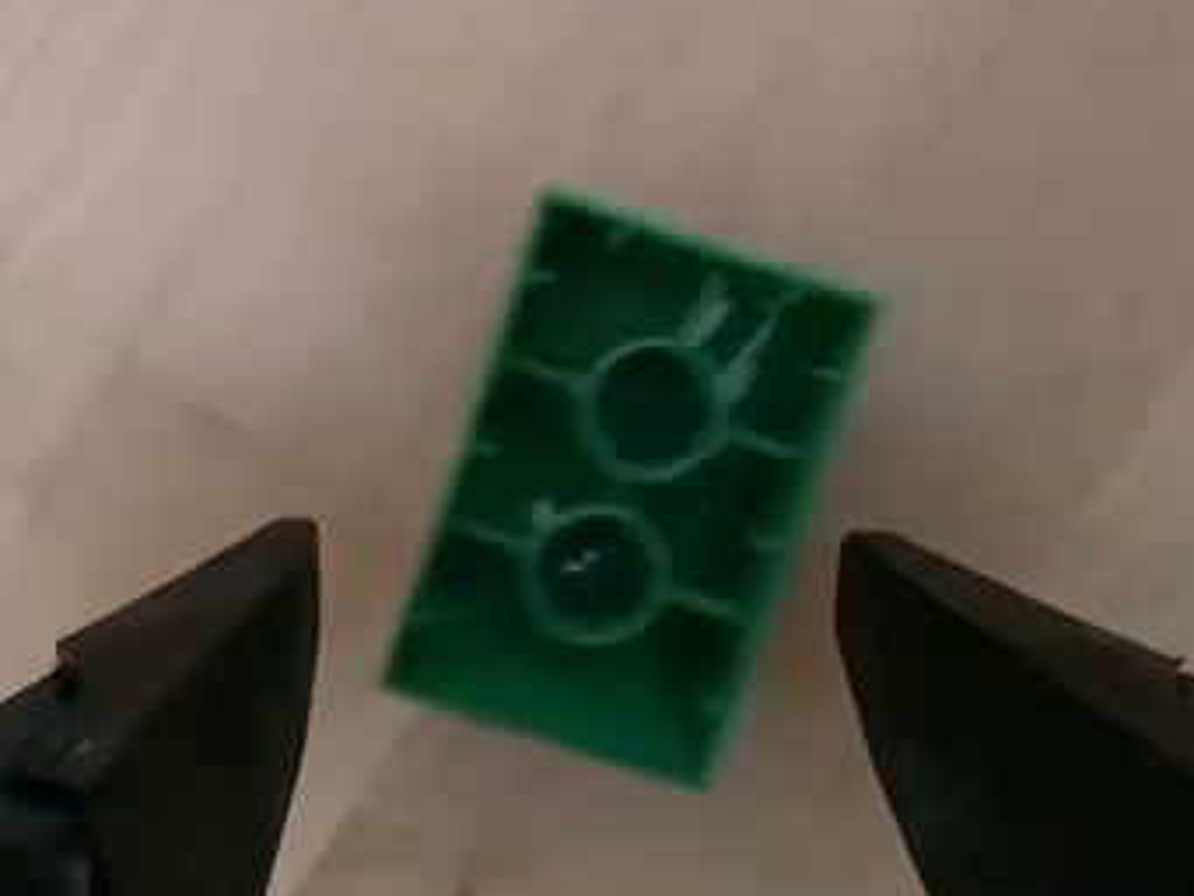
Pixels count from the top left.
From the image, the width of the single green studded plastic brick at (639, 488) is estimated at 0.04 m.
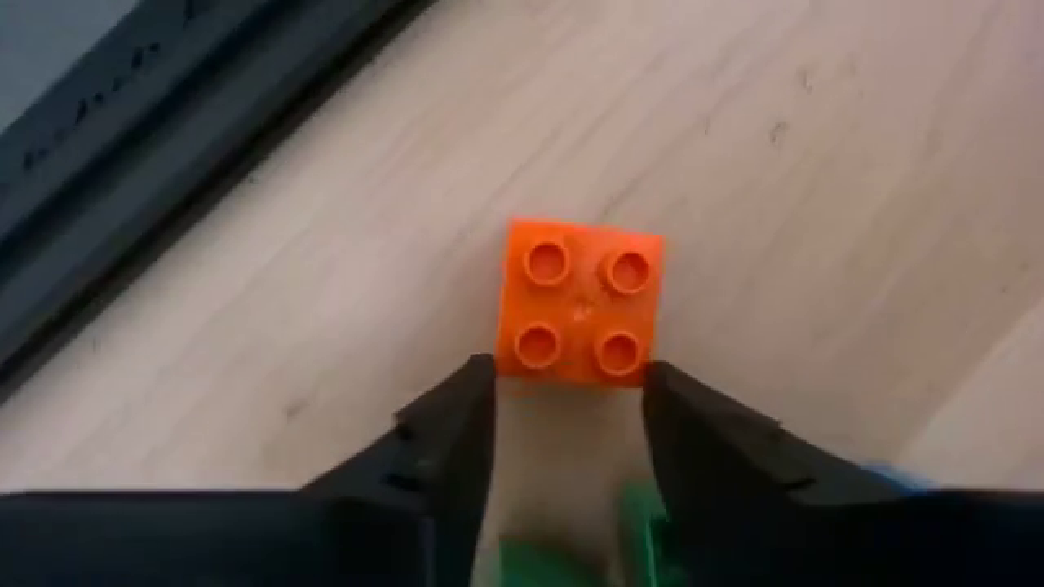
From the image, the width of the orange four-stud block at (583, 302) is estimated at 0.03 m.
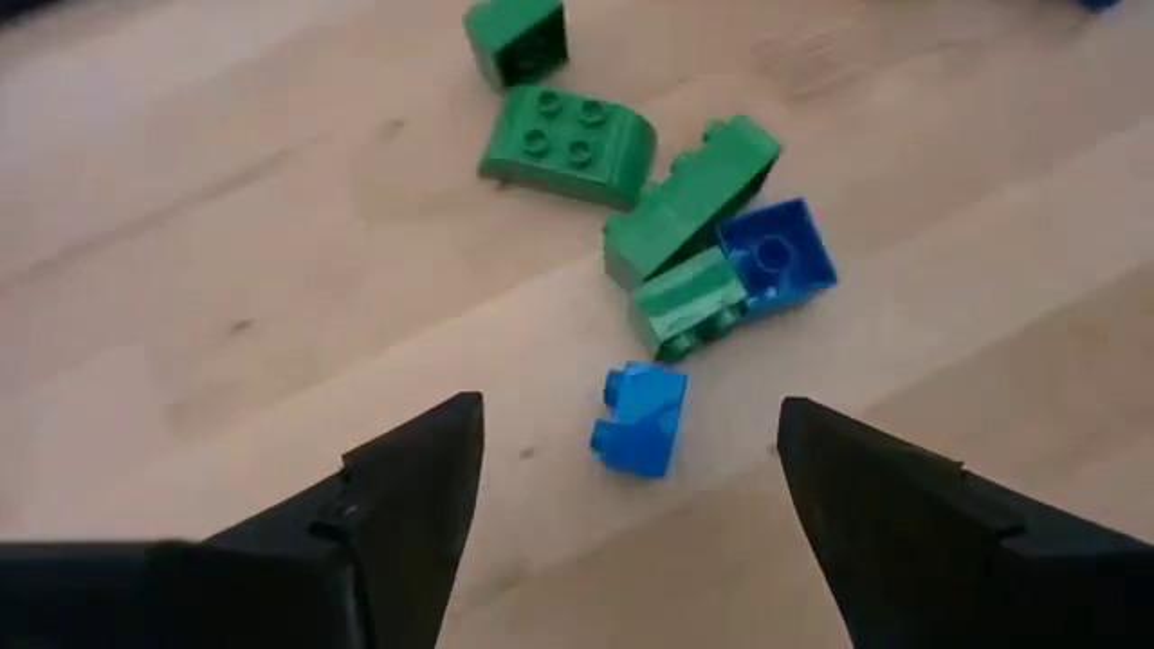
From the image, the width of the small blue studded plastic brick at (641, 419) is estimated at 0.02 m.
